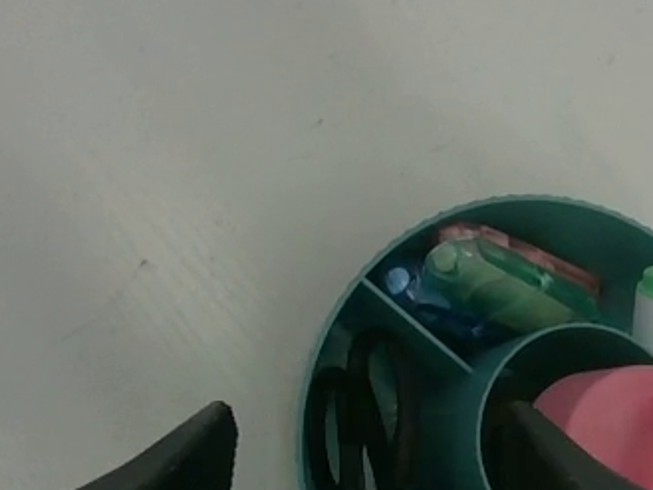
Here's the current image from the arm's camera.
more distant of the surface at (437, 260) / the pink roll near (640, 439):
surface at (437, 260)
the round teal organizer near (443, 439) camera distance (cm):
21.4
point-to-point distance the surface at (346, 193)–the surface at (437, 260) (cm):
12.0
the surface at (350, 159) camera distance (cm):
33.5
